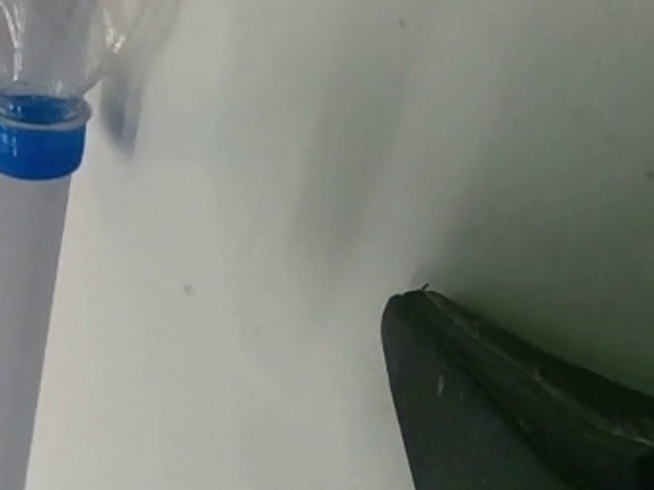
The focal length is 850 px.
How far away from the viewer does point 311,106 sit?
175 millimetres

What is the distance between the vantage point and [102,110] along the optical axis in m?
0.259

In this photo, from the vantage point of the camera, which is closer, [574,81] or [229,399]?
[574,81]

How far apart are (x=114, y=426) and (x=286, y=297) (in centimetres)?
11.3

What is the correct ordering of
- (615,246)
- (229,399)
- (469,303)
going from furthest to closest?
(229,399), (469,303), (615,246)

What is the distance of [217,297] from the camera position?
8.35 inches

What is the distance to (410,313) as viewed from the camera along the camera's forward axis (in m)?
0.142

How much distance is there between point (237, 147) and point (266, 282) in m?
0.032

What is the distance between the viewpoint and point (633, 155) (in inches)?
4.77

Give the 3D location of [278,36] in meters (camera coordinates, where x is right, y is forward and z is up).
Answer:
(-0.011, 0.182, 0.045)

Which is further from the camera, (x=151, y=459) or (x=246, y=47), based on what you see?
(x=151, y=459)

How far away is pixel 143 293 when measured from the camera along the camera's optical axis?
0.804 ft

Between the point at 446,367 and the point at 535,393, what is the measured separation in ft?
0.088

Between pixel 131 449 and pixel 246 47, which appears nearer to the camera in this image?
pixel 246 47

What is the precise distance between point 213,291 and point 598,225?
0.360 ft

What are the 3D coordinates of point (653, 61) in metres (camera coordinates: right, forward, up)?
(0.041, 0.117, 0.024)

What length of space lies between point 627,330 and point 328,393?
0.231 feet

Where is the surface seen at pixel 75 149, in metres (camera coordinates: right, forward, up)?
(-0.075, 0.244, 0.028)

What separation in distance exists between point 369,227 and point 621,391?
0.069 metres

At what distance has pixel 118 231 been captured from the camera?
0.257 metres

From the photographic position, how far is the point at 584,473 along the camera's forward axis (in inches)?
3.49

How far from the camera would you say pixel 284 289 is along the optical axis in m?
0.189

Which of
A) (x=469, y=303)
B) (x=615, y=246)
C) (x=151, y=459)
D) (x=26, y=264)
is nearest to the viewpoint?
(x=615, y=246)
